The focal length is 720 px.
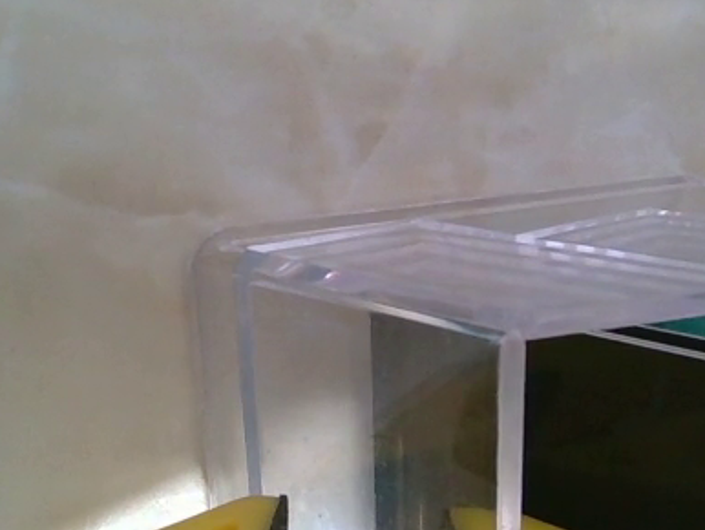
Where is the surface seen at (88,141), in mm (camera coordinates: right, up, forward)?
(-32, 15, 88)

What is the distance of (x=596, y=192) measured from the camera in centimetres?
12.6

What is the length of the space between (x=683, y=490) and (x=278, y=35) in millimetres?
78

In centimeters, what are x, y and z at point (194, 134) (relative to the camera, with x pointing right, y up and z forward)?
(-2.0, 1.7, 9.4)

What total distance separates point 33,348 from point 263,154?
0.039 meters

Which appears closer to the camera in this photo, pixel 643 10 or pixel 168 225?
pixel 168 225

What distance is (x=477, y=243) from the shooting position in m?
0.114

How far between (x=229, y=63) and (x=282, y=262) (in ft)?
0.090

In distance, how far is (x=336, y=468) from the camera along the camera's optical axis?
113 millimetres

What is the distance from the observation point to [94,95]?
87 mm

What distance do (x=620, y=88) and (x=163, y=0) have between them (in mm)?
78

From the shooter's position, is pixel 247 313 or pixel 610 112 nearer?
pixel 247 313

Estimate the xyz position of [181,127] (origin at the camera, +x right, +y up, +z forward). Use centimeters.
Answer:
(-2.2, 1.8, 9.3)

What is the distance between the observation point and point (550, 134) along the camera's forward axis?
0.119 meters

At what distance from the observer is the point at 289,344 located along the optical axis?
0.105 meters

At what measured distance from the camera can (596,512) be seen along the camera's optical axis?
95mm

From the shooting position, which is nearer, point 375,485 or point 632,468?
point 632,468

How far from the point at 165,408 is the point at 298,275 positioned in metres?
0.026

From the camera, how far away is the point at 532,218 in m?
0.120

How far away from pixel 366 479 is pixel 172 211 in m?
0.054

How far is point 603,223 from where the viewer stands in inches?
5.00
